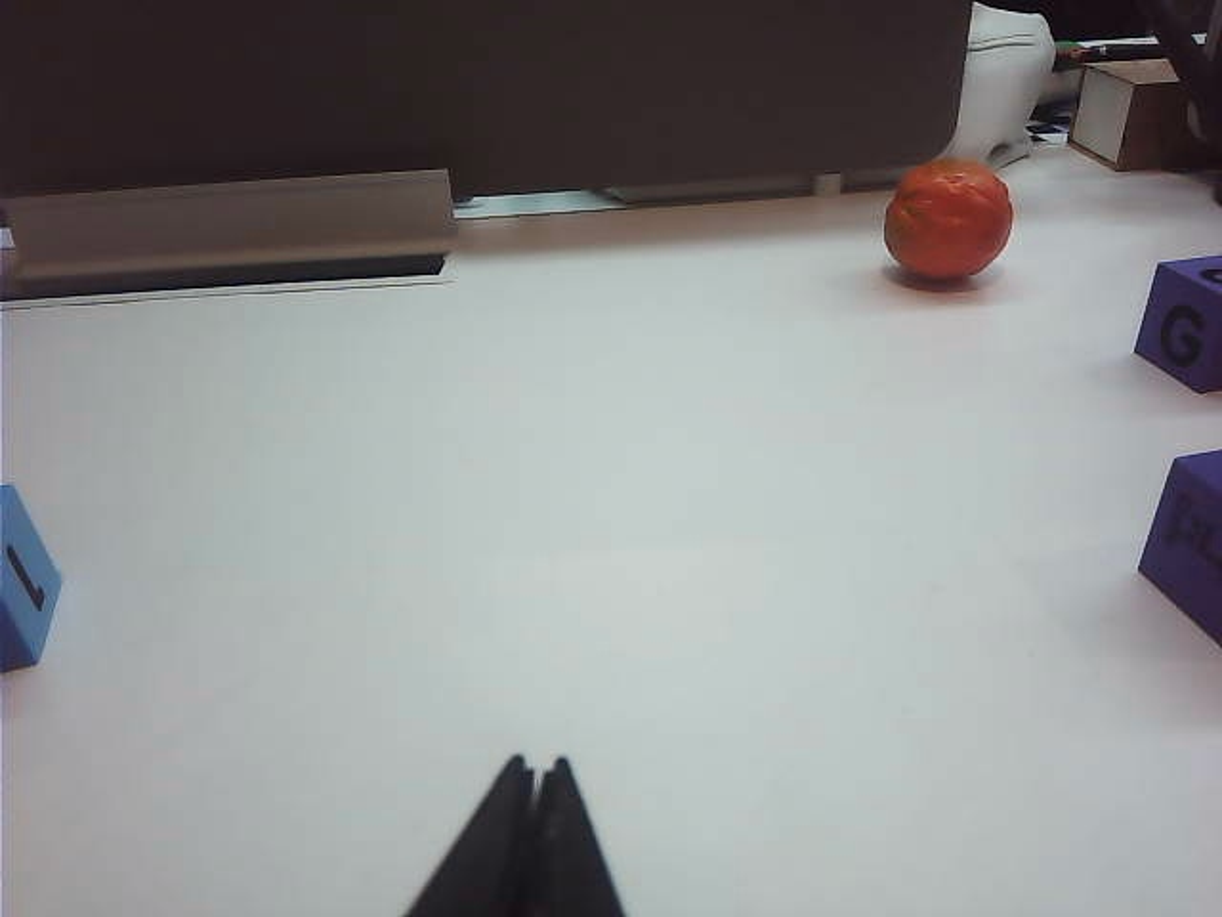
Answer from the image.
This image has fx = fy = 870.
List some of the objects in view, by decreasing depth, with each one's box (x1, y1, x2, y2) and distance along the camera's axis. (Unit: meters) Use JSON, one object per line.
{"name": "cardboard box", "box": [1069, 59, 1222, 170], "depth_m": 0.749}
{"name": "white plastic object", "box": [943, 4, 1056, 168], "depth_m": 0.733}
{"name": "black monitor", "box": [0, 0, 970, 199], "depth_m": 0.699}
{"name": "orange round fruit", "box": [884, 159, 1014, 281], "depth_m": 0.538}
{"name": "blue cube", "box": [0, 485, 61, 672], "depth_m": 0.330}

